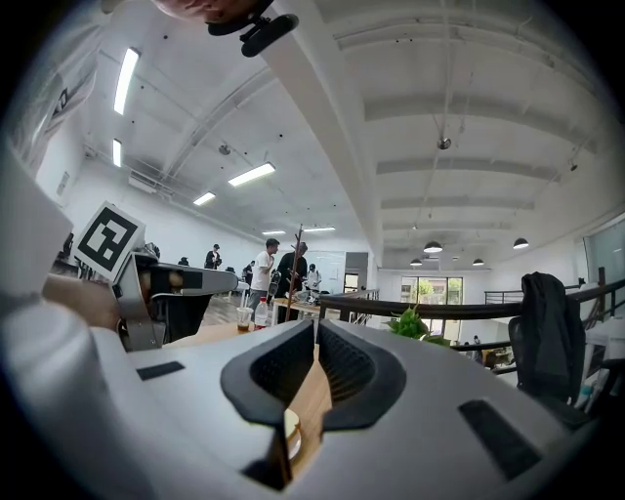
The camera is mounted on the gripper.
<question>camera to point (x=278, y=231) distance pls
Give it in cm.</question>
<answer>Approx. 657 cm</answer>
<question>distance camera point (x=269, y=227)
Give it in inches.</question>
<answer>Approx. 271 in</answer>
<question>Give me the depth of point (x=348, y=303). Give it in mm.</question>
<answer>Approx. 848 mm</answer>
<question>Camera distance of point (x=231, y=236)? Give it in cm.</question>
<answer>Approx. 598 cm</answer>
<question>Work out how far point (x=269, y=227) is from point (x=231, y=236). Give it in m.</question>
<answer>Approx. 1.78 m</answer>
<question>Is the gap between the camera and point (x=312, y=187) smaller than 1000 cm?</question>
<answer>Yes</answer>
